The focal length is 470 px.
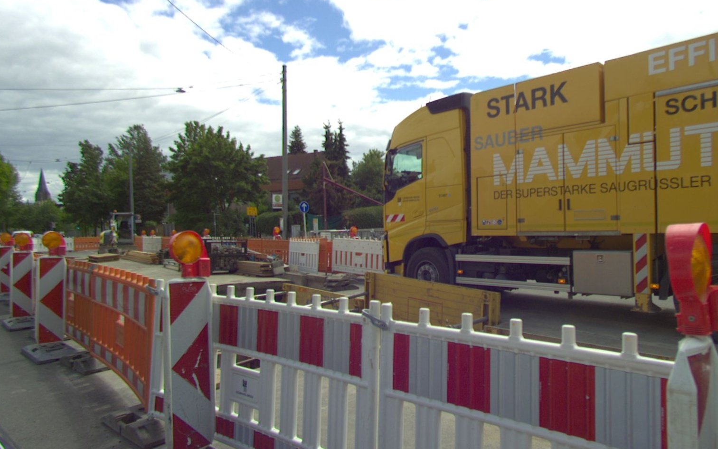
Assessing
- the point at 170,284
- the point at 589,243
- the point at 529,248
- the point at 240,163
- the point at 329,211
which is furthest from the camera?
the point at 240,163

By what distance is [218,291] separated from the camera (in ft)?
35.0

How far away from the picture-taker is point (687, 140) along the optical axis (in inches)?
288

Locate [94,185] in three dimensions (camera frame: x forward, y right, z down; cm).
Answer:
(6973, -3768, -549)

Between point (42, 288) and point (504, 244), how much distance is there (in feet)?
23.2

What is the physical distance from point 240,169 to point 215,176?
2221 mm

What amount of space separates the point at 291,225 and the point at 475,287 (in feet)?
83.2

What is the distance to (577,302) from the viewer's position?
8.37m

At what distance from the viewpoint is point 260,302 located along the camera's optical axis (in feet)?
36.9

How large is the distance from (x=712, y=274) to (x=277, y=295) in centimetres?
1049

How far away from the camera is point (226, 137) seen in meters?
44.8

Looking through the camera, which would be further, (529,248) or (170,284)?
(170,284)

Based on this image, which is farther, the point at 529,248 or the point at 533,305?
the point at 533,305

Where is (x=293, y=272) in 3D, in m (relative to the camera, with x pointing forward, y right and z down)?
(12.72, -1.74, 1.23)

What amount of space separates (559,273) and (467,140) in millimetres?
2637

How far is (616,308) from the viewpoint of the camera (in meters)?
7.83

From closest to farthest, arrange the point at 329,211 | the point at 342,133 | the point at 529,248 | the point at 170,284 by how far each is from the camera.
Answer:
the point at 529,248, the point at 170,284, the point at 329,211, the point at 342,133

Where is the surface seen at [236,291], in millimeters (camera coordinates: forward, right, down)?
(10937, -2770, 1489)

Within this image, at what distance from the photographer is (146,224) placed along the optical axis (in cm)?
6436

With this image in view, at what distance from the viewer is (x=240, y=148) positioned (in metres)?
42.4

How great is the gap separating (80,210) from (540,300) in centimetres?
8477

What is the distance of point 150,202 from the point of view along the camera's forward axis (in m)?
67.0

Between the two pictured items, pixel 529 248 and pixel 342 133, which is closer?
pixel 529 248
